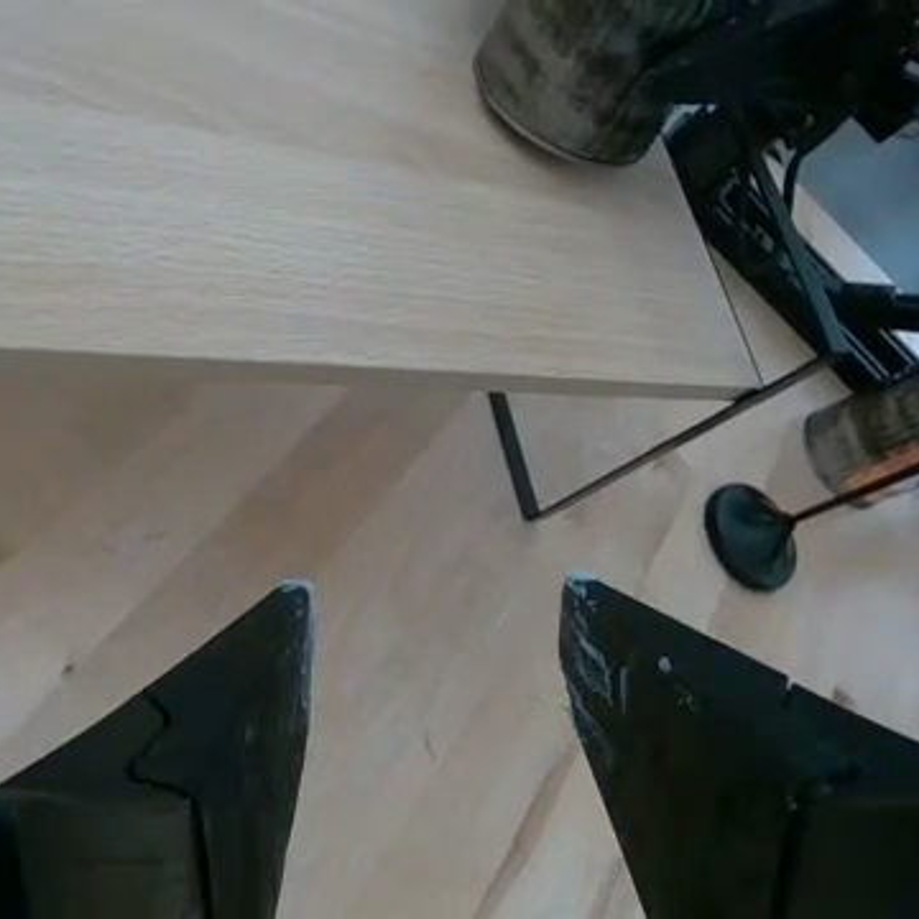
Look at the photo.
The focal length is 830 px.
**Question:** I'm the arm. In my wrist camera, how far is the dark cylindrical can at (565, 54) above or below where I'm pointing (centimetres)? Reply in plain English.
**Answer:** Target offset 9.3 centimeters up.

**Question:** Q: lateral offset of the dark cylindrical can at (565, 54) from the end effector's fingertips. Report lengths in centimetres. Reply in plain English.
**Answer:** Around 6.2 centimeters right.

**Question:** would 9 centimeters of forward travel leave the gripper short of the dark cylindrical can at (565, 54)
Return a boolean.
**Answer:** true

